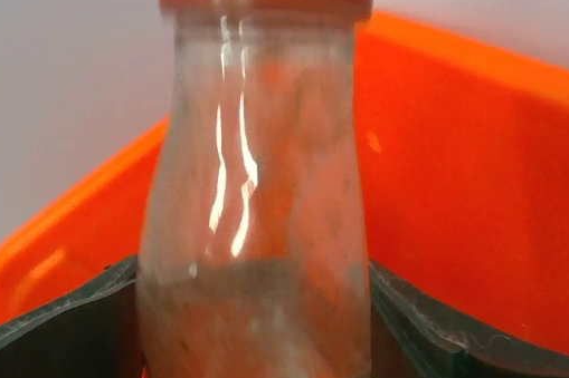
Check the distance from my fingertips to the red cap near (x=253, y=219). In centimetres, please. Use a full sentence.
The gap from the gripper tips to the red cap near (x=253, y=219) is around 5.6 centimetres.
